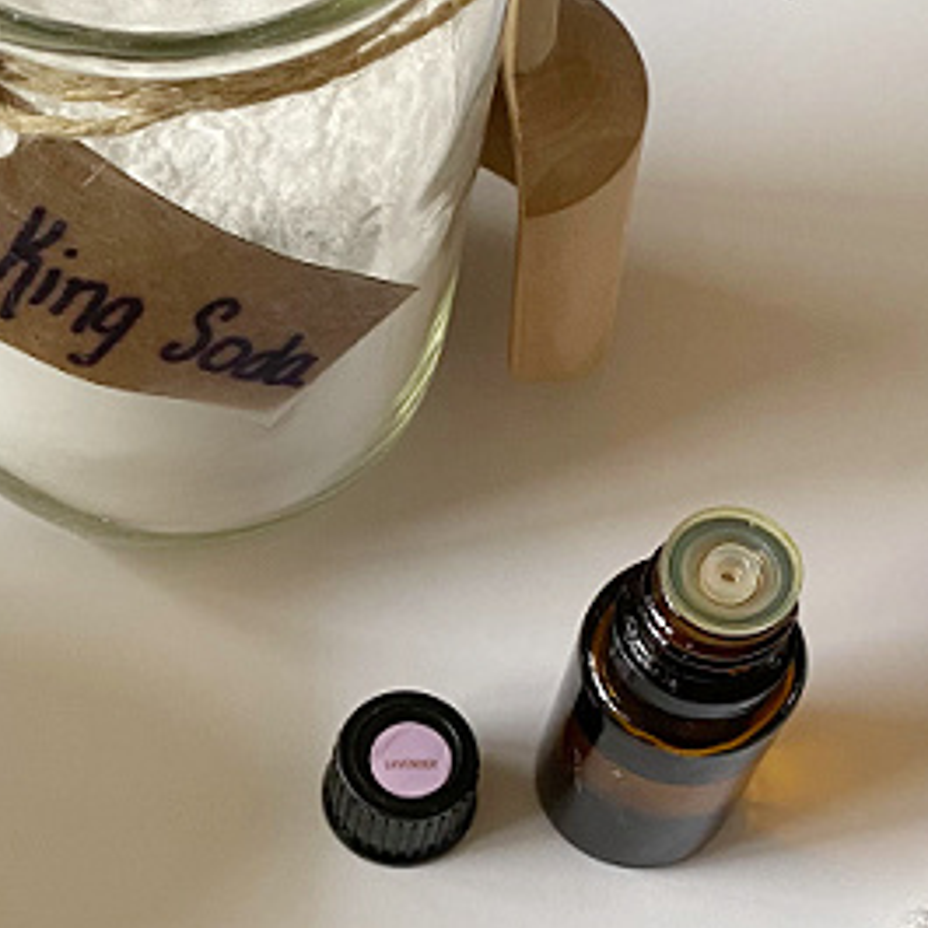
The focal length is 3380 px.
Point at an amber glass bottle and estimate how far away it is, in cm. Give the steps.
Position in the image: (677, 691)
Edges: (597, 856), (761, 520)
Size in pixels = sqrt((761 - 597)^2 + (856 - 520)^2) = 374 px
Real size: about 4.4 cm
Depth = focal length * real size / size in pixels = 3380 * 4.4 / 374 = 39.8 cm
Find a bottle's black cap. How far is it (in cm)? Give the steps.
Position in the image: (400, 779)
Edges: (383, 859), (421, 695)
Size in pixels = sqrt((421 - 383)^2 + (859 - 695)^2) = 168 px
Real size: about 2.1 cm
Depth = focal length * real size / size in pixels = 3380 * 2.1 / 168 = 42.2 cm
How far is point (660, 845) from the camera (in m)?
0.421
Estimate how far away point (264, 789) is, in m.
0.432
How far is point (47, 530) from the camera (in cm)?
44.5
